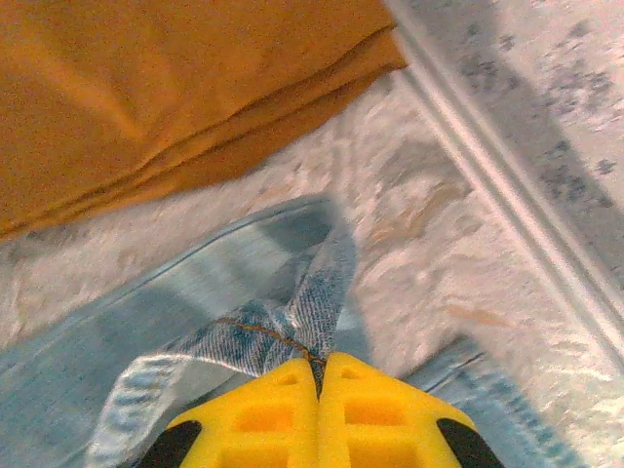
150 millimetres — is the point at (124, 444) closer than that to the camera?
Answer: No.
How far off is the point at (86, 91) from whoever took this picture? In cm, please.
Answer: It's about 23.6 centimetres away.
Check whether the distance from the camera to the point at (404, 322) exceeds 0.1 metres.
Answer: Yes.
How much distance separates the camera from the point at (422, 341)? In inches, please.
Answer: Approximately 10.2 inches.
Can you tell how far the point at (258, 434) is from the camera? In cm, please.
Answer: Close to 6.0 centimetres.
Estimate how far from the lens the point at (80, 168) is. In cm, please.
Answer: It's roughly 23.5 centimetres from the lens.
